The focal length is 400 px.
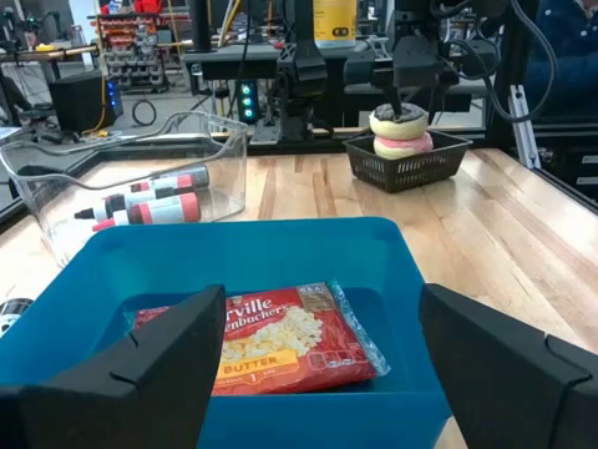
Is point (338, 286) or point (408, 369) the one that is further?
point (338, 286)

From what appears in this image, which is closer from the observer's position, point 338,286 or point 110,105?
point 338,286

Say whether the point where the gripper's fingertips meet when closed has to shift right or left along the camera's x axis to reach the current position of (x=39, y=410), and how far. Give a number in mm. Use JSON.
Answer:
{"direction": "left", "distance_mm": 32}

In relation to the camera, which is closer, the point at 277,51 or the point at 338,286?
the point at 338,286

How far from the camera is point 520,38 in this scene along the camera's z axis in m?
0.641

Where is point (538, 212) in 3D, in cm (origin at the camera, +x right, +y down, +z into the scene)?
(29.0, -1.4, 49.2)

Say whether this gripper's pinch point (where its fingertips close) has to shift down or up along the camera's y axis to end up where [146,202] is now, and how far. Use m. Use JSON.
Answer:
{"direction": "up", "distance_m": 0.045}

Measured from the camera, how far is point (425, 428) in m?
0.199

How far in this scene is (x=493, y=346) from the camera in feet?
0.247

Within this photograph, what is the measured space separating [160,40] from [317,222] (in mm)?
5595

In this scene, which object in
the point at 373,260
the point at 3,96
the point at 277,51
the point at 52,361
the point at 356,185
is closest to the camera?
the point at 52,361

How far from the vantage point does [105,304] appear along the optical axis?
0.334 m

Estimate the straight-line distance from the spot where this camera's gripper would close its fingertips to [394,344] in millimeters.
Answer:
214

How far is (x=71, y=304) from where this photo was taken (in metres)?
0.290

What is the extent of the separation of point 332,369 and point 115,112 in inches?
192.76

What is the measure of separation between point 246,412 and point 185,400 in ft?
0.436

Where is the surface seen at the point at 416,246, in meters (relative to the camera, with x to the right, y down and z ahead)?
(0.125, 0.023, 0.433)

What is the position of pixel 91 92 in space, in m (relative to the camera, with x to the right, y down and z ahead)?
(-2.131, -1.350, 4.077)

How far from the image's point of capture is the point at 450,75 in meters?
0.509

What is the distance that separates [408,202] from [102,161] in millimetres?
552

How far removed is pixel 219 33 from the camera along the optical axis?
1233mm

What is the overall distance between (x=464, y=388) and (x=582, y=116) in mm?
916

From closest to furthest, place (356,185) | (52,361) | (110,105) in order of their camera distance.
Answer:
(52,361)
(356,185)
(110,105)

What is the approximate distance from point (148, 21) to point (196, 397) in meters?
5.810

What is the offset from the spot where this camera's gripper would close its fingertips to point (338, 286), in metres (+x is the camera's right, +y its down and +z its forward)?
(0.028, 0.035, 0.253)

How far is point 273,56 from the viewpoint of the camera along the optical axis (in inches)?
38.57

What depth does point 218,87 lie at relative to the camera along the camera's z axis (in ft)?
3.673
